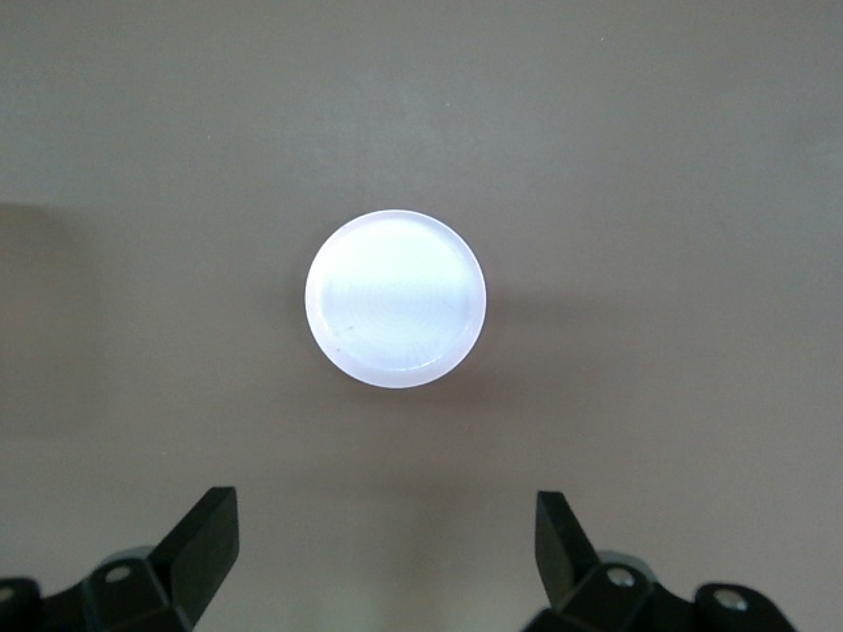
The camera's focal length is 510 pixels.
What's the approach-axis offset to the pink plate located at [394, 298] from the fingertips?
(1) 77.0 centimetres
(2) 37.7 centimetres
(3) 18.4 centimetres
2
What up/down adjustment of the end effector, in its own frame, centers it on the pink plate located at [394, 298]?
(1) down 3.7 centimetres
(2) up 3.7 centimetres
2
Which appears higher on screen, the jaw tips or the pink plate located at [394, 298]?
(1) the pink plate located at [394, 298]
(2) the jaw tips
1
